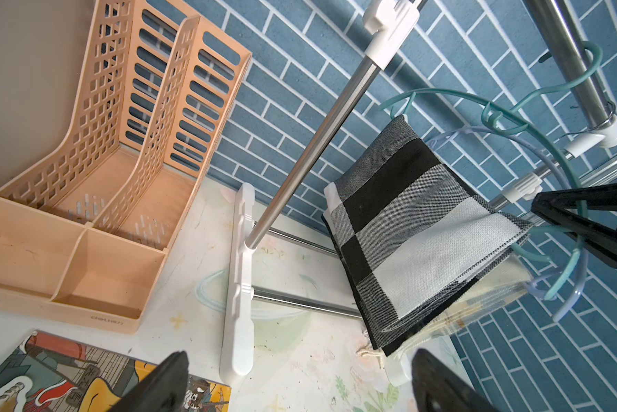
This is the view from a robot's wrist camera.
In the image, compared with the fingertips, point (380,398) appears lower.
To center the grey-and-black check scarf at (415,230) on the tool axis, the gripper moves 18 centimetres right and 9 centimetres down.
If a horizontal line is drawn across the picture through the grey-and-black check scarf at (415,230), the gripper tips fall below it.
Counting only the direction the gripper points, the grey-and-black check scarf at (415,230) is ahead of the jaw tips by 25 centimetres.
